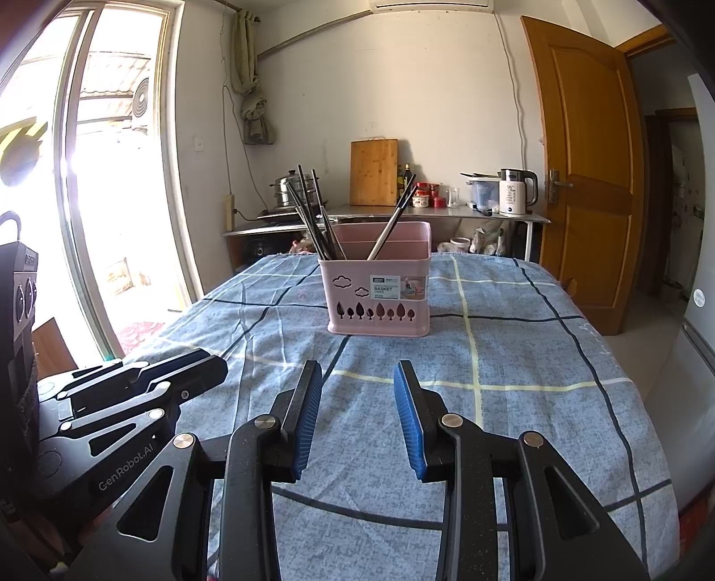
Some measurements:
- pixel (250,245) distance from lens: 1.71m
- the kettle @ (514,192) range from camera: 1.08m
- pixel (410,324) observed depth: 0.37m
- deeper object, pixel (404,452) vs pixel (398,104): Pixel (398,104)
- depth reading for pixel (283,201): 1.55m
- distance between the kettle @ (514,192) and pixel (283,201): 1.28m
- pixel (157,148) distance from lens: 1.06m
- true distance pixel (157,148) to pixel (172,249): 0.62m
